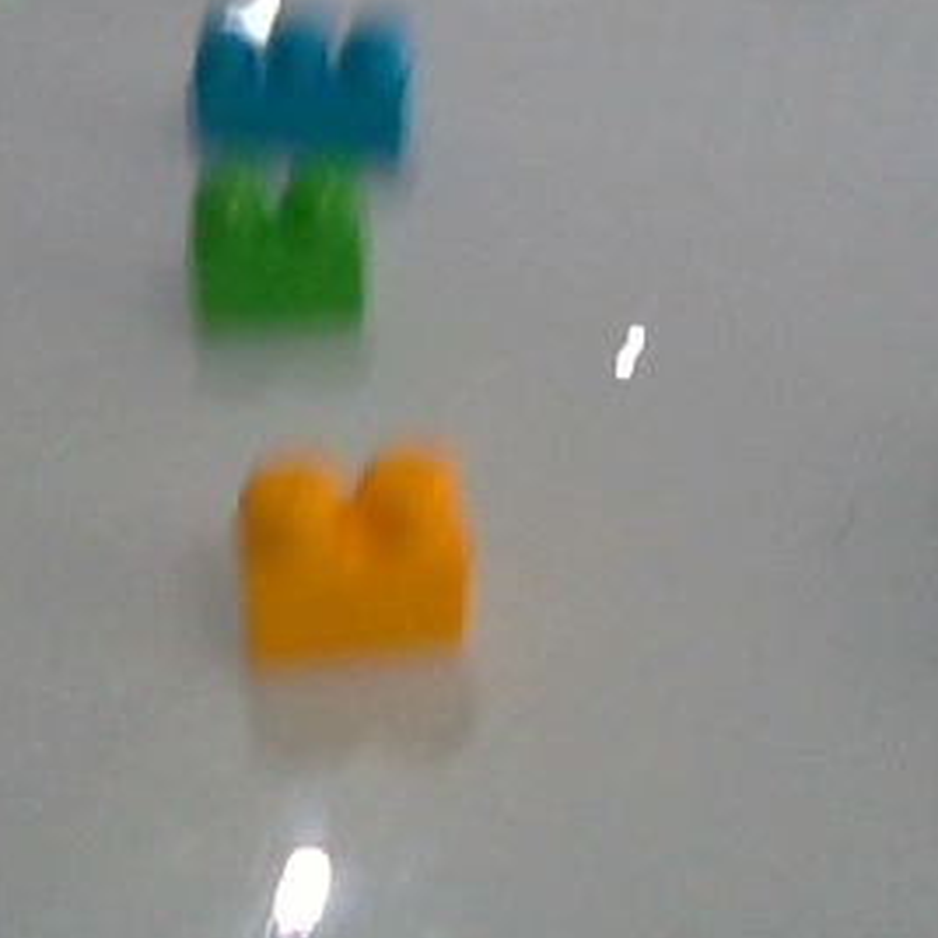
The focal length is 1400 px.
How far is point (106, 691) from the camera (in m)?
0.397
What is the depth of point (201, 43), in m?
0.595
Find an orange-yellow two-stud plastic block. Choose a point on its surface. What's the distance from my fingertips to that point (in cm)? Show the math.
Where the fingertips would meet: pixel (501, 777), depth ≈ 10.2 cm
Orange-yellow two-stud plastic block: pixel (351, 575), depth ≈ 37.6 cm
Forward = object depth - fingertip depth = 37.6 - 10.2 = 27.4 cm
Right of the fingertips ≈ -1.6 cm
Down from the fingertips ≈ 0.4 cm
Straight-line distance = √(forward² + right² + down²) = √(27.4² + (-1.6)² + 0.4²) = 27.4 cm
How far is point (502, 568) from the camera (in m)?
0.431
